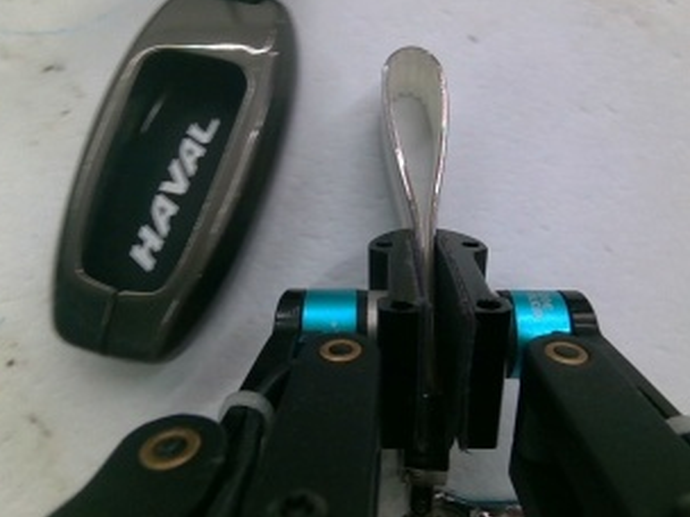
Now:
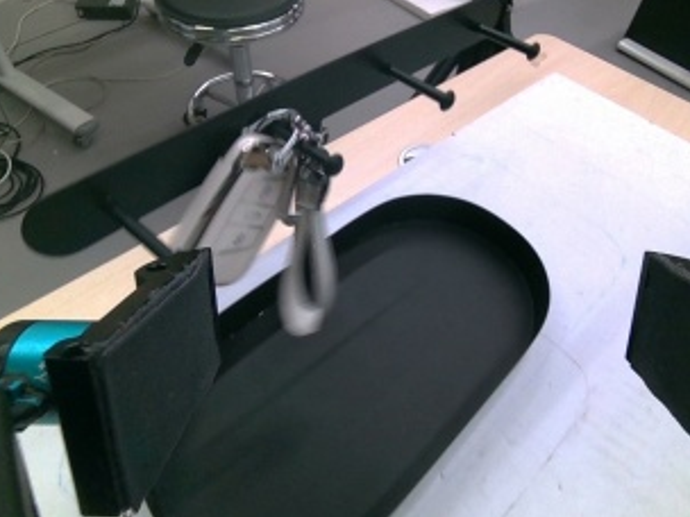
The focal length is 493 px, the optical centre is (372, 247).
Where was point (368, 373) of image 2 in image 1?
out of view
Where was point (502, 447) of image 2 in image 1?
out of view
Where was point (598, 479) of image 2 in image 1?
out of view
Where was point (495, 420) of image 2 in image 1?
out of view
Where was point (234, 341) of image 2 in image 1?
out of view
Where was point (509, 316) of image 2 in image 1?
out of view
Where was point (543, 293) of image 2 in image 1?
out of view
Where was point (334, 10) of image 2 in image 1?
out of view
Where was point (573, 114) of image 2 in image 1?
out of view
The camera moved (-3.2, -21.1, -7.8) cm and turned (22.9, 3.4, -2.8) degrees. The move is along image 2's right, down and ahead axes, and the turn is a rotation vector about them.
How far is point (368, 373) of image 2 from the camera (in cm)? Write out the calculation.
In image 1: out of view, so can't triangulate
Estimated depth ≈ 32.2 cm
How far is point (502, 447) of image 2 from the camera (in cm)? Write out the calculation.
In image 1: out of view, so can't triangulate
Estimated depth ≈ 30.1 cm
